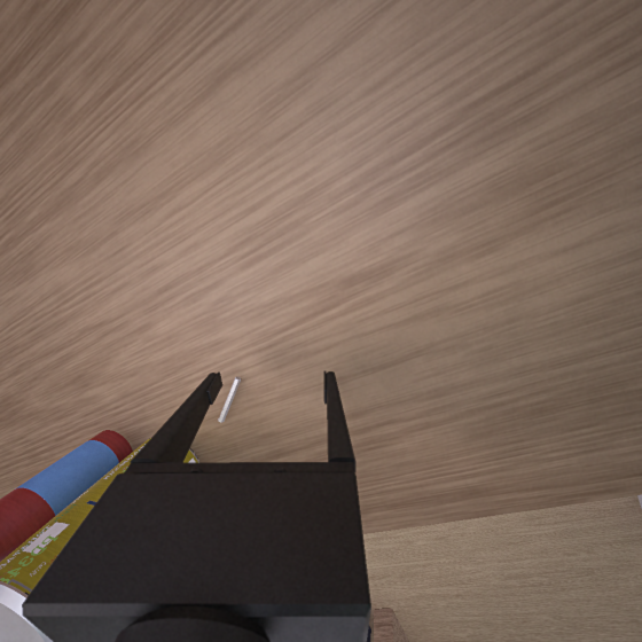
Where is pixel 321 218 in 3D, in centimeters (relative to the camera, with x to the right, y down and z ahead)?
(0.0, -6.6, 17.0)

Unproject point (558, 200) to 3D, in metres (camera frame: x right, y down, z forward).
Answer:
(0.127, -0.065, 0.143)

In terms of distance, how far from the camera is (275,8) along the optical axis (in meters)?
0.15

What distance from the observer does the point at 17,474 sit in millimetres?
319

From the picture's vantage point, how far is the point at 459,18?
13.2 centimetres

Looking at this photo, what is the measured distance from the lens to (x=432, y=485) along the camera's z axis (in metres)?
0.20

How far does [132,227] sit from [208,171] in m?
0.08

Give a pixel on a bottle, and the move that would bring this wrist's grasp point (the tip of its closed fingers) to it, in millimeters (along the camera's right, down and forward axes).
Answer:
[57,487], offset (-173, 92, 28)

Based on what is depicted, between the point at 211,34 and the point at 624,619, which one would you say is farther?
the point at 624,619

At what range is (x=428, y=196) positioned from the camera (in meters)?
0.15

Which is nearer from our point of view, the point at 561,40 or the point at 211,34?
the point at 561,40

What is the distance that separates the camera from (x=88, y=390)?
0.26 meters

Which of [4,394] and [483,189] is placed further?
[4,394]

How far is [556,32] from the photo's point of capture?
126 millimetres

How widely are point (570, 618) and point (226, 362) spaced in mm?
1785

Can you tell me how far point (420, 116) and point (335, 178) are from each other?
5.5cm

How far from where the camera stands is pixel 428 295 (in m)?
0.17

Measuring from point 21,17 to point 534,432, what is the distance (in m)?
0.44
